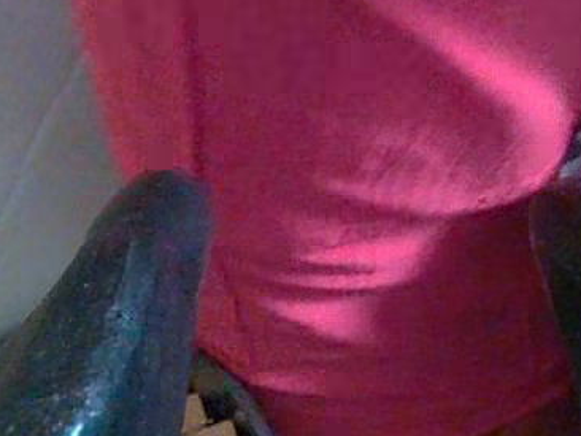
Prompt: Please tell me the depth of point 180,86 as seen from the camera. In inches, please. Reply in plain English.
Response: I'd say 8 in.

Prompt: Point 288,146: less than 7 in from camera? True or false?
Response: False

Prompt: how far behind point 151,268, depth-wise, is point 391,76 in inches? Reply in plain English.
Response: Point 391,76 is 5 in farther back.

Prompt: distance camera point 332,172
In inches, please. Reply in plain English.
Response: Close to 9 in.

